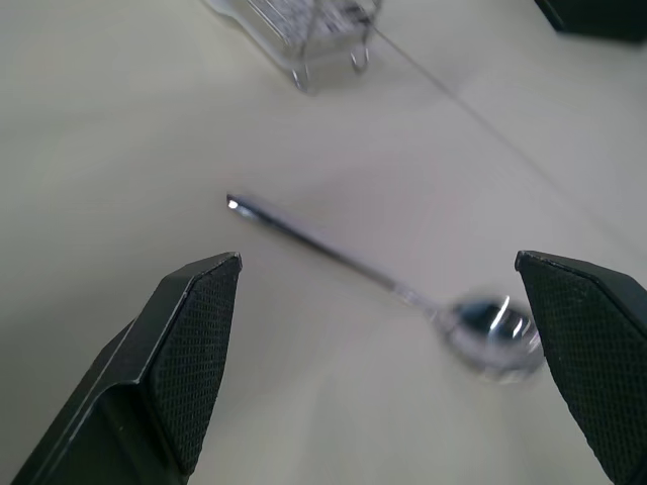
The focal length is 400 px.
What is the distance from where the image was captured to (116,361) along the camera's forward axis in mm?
59

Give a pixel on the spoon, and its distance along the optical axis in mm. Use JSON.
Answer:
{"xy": [374, 272], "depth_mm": 202}

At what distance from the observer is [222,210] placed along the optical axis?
19.8 centimetres

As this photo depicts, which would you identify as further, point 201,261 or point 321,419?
point 321,419

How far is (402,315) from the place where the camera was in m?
0.194

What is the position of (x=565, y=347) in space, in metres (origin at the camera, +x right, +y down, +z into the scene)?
(0.051, 0.022, 0.082)

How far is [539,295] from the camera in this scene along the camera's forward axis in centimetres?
9.2

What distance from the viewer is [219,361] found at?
0.085 meters

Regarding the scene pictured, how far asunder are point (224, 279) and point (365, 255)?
0.401 feet

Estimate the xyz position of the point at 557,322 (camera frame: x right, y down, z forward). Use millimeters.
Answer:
(51, 17, 84)

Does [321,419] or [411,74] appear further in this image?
[411,74]

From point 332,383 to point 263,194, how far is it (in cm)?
10.2

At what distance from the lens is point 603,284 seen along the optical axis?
0.073 m

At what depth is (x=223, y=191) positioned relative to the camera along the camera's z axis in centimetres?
20.5

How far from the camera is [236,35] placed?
28.6cm

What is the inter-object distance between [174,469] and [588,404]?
3.00 inches

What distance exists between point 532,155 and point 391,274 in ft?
0.600

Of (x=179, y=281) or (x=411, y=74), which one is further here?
(x=411, y=74)
